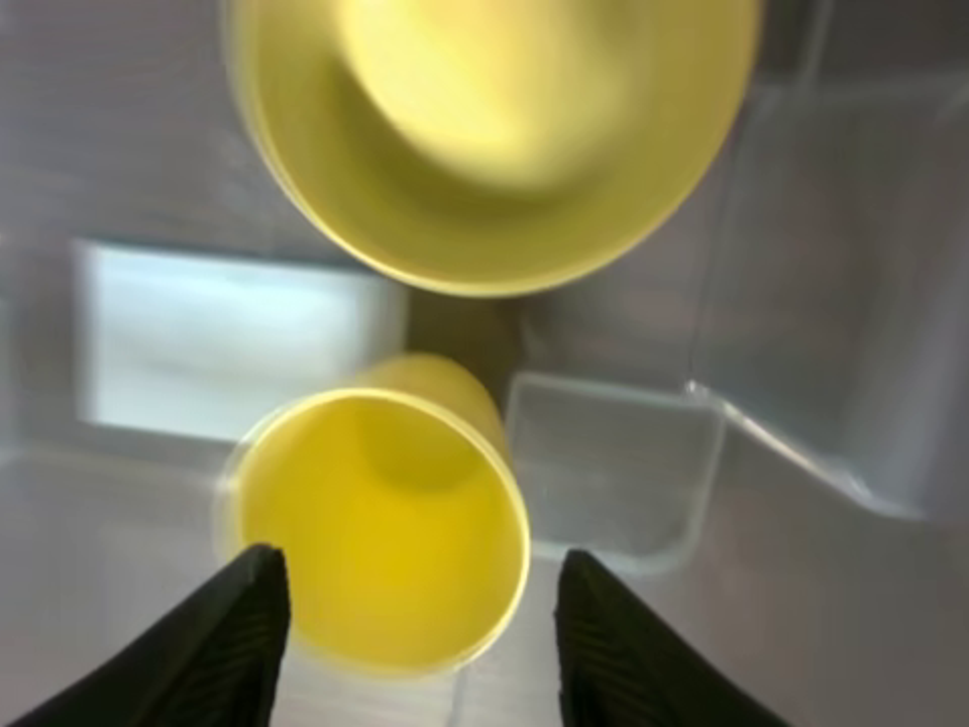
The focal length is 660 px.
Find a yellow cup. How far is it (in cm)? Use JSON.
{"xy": [380, 536], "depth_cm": 22.5}
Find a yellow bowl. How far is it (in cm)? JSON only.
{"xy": [491, 122], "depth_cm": 19.9}
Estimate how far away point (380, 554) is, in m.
0.217
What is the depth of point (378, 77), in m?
0.196
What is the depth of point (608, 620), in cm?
8.3
